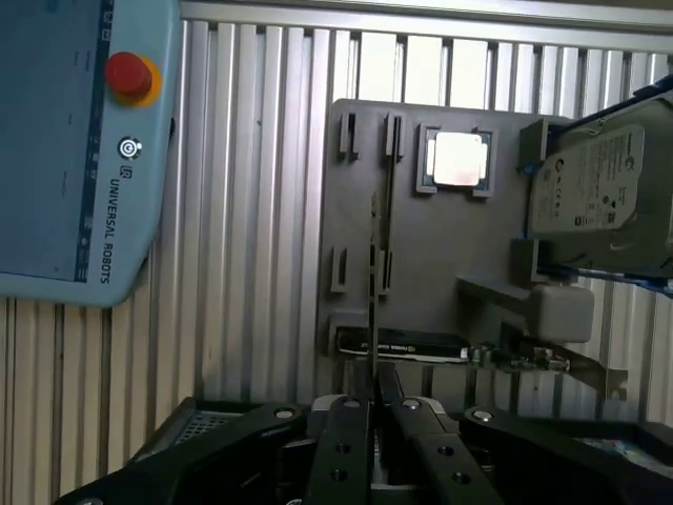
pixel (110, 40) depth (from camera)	301mm
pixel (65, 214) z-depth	309mm
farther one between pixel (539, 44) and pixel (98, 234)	Pixel (539, 44)
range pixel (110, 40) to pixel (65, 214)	133mm
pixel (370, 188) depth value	348mm
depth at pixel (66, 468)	352mm
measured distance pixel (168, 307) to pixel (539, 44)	394mm
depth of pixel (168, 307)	351mm
